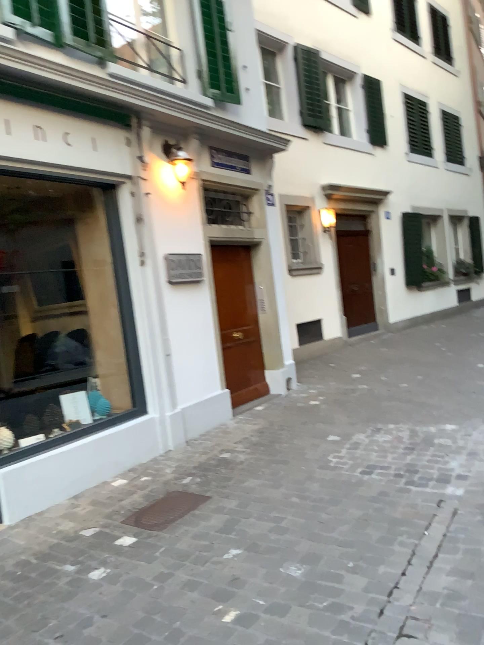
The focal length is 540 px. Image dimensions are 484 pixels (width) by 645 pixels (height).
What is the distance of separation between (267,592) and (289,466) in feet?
5.13

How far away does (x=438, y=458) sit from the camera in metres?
3.82

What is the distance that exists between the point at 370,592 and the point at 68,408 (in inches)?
124

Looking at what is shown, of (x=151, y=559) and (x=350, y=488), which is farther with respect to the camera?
(x=350, y=488)

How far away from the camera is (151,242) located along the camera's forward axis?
15.7 feet

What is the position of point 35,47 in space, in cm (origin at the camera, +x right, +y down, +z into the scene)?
(-144, -187, 374)

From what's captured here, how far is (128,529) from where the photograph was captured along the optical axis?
3.25 m

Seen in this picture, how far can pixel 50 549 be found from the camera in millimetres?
3098

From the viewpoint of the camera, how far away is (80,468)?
4.02 metres

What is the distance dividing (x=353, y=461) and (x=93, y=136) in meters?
3.22

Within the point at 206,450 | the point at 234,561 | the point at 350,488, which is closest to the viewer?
the point at 234,561

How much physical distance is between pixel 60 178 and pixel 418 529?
11.8ft

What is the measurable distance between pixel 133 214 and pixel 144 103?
911 mm

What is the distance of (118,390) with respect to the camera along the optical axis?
4.82 meters

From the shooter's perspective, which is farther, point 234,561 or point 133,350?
point 133,350

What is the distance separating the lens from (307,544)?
282 centimetres

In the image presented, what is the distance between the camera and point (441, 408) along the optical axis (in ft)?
16.4

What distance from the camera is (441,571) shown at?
2.44 metres

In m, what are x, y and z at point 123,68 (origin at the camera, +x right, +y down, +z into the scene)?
(-0.96, -2.02, 4.38)

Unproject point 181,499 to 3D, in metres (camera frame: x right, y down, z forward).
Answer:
(-0.40, 1.23, 3.60)

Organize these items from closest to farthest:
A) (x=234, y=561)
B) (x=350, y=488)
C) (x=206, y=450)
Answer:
(x=234, y=561) → (x=350, y=488) → (x=206, y=450)

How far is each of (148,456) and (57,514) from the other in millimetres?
1055
